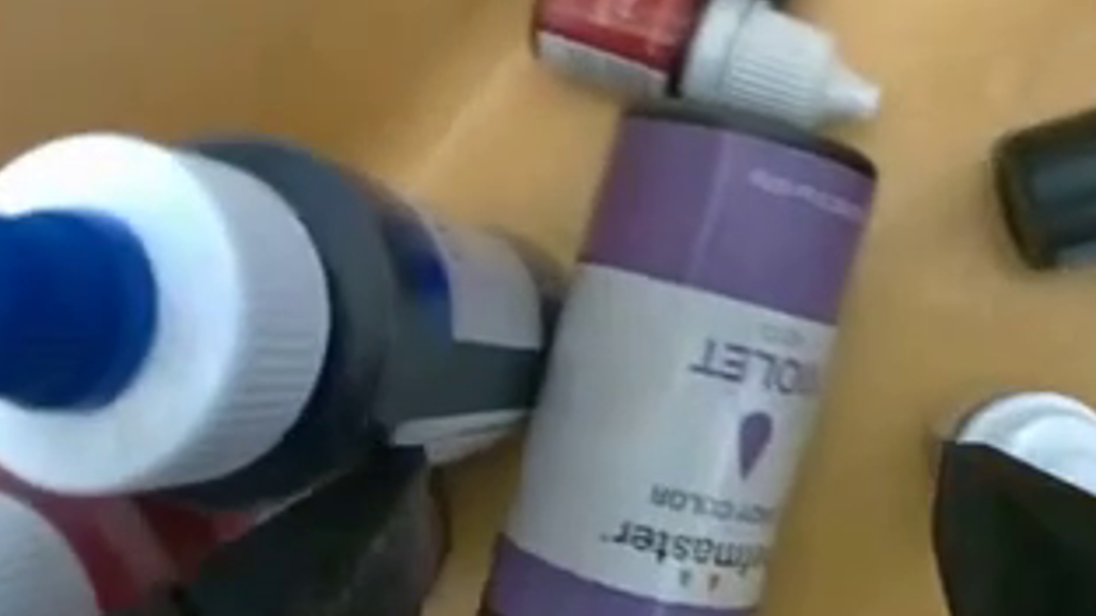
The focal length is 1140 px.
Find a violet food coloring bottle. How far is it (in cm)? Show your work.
Location: (670, 425)
Endpoints: (528, 462), (774, 531)
Size in the image = √((774 − 528)² + (531 − 462)²) = 255 px
True size ≈ 3.2 cm
Depth = focal length × true size / size in the image = 1140 × 3.2 / 255 = 14.3 cm
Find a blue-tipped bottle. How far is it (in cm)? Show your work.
Location: (190, 320)
Endpoints: (144, 486), (152, 143)
Size in the image = √((152 − 144)² + (486 − 143)²) = 343 px
True size ≈ 2.5 cm
Depth = focal length × true size / size in the image = 1140 × 2.5 / 343 = 8.3 cm
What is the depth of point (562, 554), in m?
0.138
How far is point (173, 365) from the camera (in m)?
0.081
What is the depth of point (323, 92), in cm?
16.2
